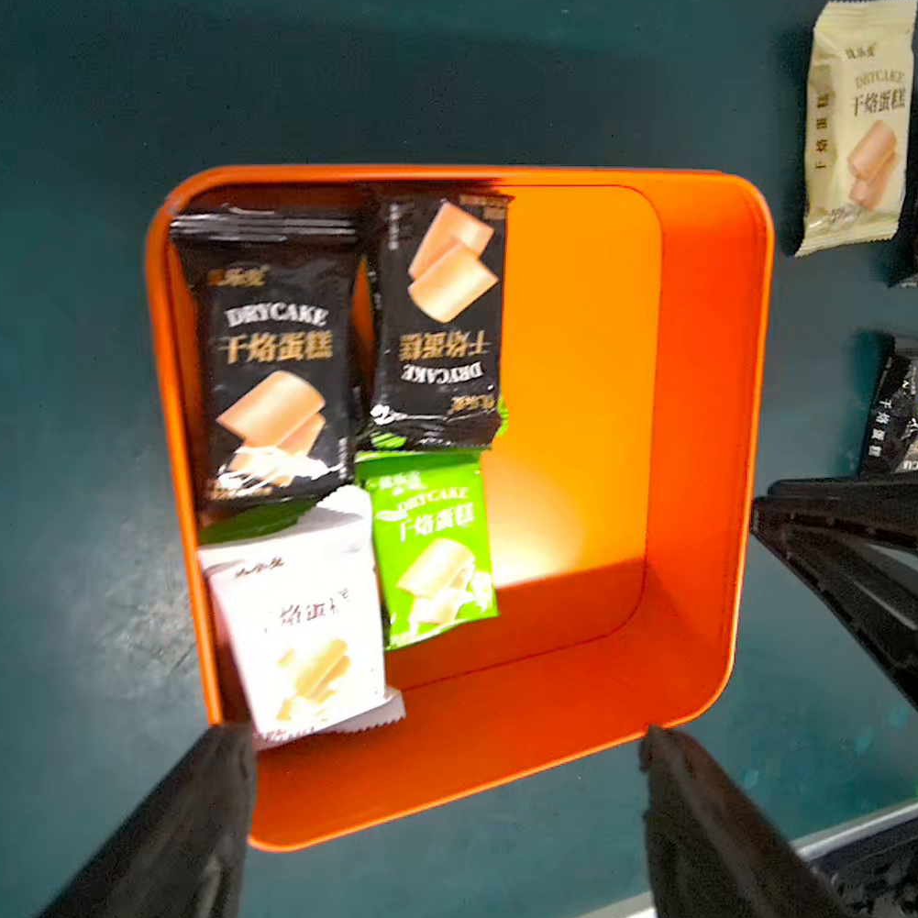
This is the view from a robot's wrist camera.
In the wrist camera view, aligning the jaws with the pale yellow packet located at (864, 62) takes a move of 16 centimeters right and 10 centimeters up.
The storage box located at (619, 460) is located 18 centimeters from the end effector's fingertips.
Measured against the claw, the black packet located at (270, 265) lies left.
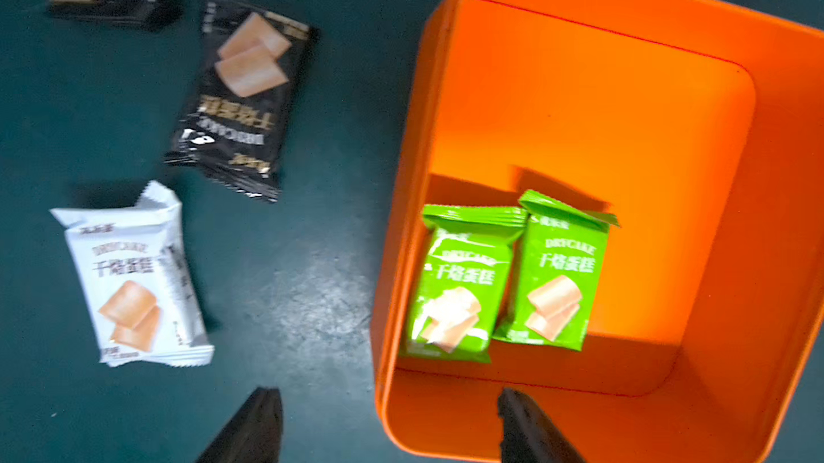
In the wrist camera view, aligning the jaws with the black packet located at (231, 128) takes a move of 7 centimeters left and 4 centimeters up.
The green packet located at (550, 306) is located 13 centimeters from the end effector's fingertips.
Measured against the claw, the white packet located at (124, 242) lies left.
